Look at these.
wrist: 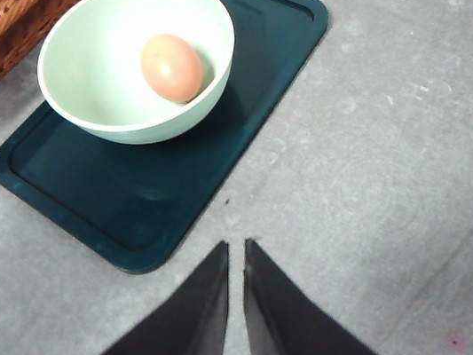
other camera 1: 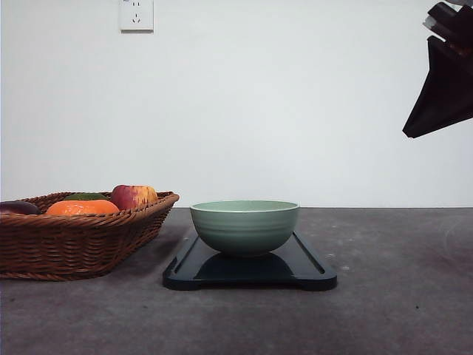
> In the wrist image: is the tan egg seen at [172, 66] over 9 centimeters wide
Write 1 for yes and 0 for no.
0
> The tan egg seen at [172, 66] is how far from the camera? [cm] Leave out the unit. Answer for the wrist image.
28.1
